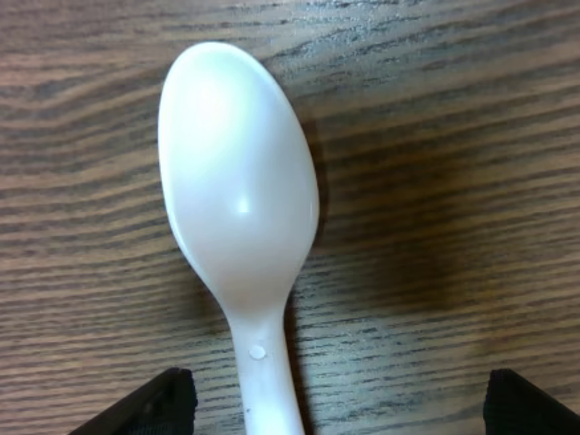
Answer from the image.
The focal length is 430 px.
In the gripper's forward direction, the gap from the tips to the white spoon measures 11 millimetres.
To point right at the white spoon, I need to shift 19 millimetres left and 42 millimetres up.
